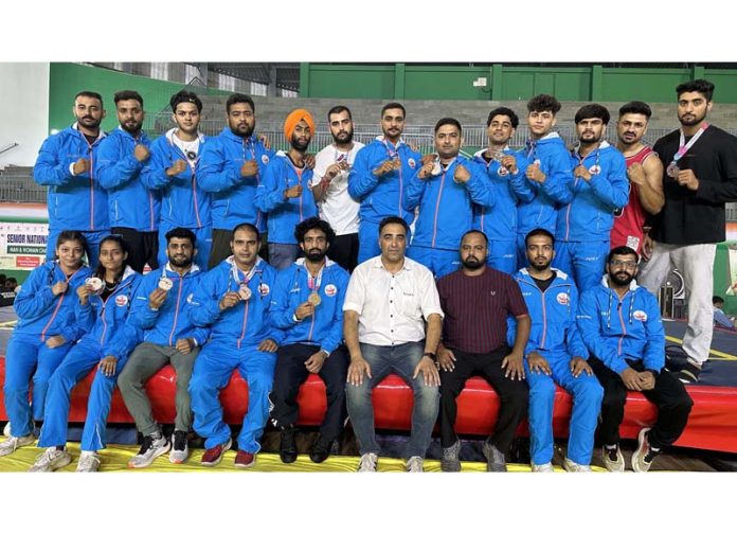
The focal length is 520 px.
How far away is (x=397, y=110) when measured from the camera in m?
4.38

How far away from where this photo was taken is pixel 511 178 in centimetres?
415

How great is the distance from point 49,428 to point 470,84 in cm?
1580

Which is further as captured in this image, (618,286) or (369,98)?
(369,98)

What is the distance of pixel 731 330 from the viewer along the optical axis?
6906 mm

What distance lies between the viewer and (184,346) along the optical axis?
145 inches

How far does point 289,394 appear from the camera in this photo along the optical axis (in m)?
3.48

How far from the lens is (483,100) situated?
1644cm

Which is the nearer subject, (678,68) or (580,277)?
(580,277)

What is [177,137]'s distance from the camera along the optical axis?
4.45m

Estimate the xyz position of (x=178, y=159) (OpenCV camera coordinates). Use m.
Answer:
(-1.60, -0.91, 4.35)

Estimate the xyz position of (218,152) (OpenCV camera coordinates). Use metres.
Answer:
(-1.26, -0.97, 4.35)

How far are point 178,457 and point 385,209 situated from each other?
8.14 ft

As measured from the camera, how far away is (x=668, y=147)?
4176 mm

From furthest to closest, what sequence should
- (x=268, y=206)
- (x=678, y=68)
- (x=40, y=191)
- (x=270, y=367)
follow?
1. (x=678, y=68)
2. (x=40, y=191)
3. (x=268, y=206)
4. (x=270, y=367)

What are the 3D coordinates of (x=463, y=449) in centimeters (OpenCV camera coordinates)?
(73, 141, 399)

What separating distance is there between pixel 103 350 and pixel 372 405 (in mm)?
2005

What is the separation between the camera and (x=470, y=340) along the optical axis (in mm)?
3689

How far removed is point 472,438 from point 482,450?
0.17m

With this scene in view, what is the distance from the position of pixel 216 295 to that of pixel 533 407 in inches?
93.4

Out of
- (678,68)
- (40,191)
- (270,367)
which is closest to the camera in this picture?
(270,367)

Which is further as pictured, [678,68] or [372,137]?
[678,68]

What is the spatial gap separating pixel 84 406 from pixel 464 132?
12.4 m
